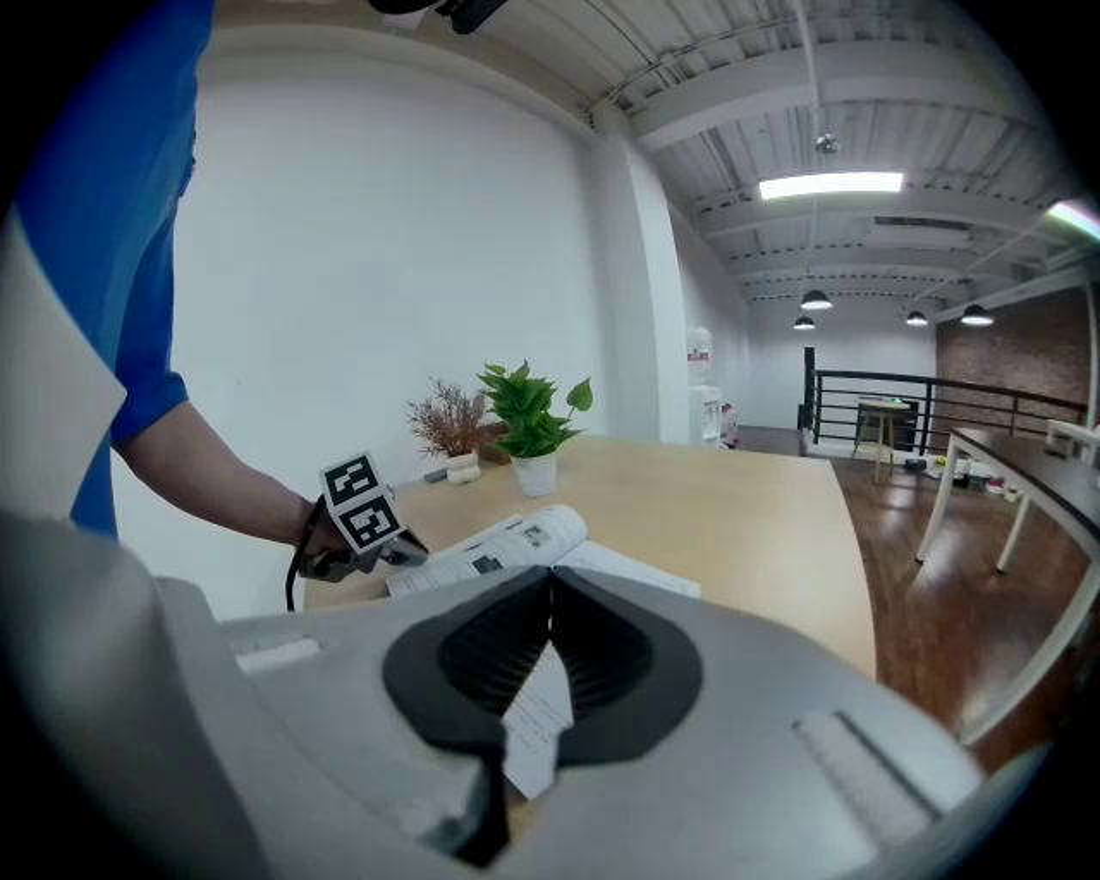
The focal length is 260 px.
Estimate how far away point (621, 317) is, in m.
1.384
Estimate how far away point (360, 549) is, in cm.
22.8
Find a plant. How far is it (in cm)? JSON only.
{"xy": [521, 399], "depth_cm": 50.1}
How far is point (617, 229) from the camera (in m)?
1.235
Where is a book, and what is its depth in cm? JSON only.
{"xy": [552, 537], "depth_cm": 33.5}
